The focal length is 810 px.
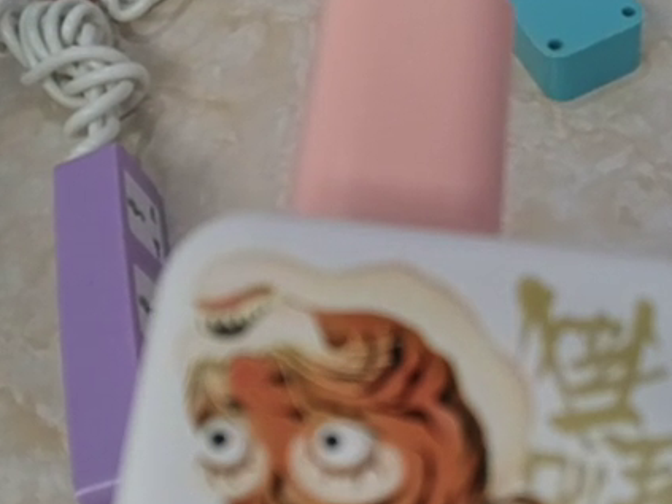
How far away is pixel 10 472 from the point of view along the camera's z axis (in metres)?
0.334

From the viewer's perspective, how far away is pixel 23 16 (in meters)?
0.421

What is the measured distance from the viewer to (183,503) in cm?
6.4

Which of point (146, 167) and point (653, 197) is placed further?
point (146, 167)

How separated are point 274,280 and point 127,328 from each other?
23.4 cm

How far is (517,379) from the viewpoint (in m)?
0.066

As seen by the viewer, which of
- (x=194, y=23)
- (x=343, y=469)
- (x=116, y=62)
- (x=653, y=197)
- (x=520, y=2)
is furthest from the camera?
(x=194, y=23)

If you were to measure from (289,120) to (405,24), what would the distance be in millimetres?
291

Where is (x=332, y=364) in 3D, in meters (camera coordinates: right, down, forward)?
(0.000, 0.009, 0.068)

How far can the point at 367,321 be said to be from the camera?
0.069 metres

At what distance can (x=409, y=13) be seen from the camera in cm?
10.0

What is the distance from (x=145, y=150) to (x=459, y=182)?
334 millimetres

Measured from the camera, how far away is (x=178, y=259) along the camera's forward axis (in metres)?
0.073

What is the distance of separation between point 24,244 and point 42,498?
13.3 centimetres

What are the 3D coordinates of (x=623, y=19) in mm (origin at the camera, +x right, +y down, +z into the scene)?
(120, -98, 321)

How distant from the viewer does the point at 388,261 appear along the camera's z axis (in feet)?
0.232

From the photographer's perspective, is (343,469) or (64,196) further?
(64,196)

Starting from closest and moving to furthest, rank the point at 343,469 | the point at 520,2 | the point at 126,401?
1. the point at 343,469
2. the point at 126,401
3. the point at 520,2

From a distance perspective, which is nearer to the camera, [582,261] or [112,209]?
[582,261]

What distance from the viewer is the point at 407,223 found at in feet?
0.292

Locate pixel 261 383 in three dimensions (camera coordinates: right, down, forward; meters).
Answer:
(-0.006, 0.011, 0.067)

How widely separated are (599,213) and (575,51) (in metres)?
0.068
